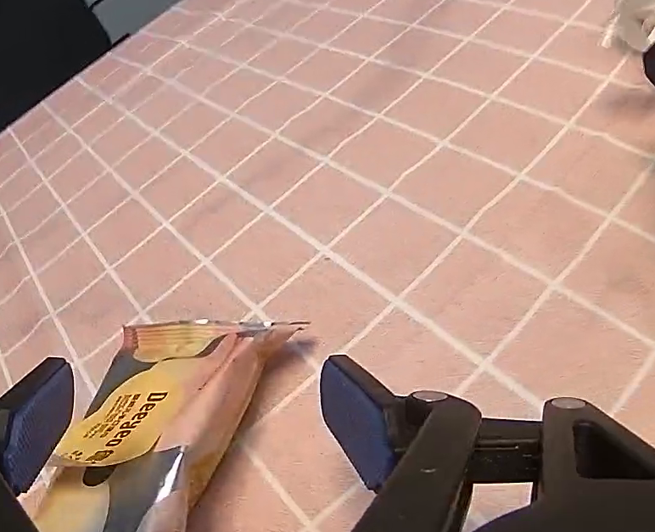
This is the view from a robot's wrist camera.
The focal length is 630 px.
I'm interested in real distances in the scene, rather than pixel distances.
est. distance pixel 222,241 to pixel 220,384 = 10.2 cm
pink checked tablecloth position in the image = 364,162
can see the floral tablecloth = 0
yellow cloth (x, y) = no yellow cloth visible
